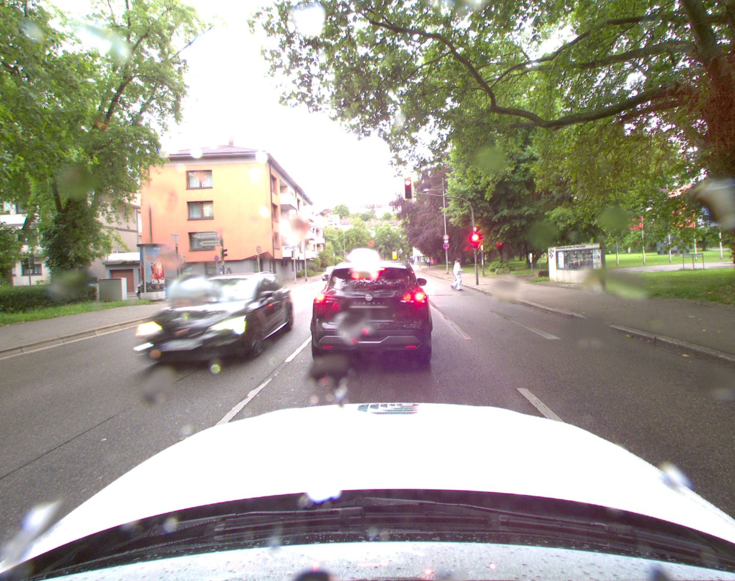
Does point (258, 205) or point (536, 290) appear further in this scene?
point (258, 205)

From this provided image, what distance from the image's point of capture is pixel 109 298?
63.5ft

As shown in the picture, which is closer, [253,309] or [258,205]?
[253,309]

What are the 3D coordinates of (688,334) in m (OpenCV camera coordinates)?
(5.76, 0.77, 6.56)

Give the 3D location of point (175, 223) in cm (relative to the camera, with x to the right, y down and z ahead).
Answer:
(-1718, -601, 3405)

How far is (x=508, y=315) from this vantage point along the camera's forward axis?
1038 centimetres

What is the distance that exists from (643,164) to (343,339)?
20.2 m

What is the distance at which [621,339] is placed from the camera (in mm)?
7034

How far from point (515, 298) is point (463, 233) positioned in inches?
1561

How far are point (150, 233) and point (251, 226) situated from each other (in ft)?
29.2

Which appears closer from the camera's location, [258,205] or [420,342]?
[420,342]

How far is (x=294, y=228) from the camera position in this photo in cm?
4152

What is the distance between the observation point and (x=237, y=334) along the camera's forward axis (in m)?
6.36

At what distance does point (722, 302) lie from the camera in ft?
28.5

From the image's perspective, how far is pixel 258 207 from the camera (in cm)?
3389

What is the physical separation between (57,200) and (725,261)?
24214 millimetres

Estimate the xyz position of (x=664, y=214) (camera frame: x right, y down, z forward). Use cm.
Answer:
(1377, -347, 1655)

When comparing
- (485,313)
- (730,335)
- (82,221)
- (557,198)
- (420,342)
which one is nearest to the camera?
(420,342)

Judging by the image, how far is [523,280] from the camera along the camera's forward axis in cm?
2352

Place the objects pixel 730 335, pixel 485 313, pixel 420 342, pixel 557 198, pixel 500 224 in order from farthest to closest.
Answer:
pixel 500 224, pixel 557 198, pixel 485 313, pixel 730 335, pixel 420 342

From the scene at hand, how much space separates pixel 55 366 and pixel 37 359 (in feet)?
4.44

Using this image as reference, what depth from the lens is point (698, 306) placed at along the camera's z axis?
8899 mm

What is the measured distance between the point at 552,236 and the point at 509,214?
3880 millimetres
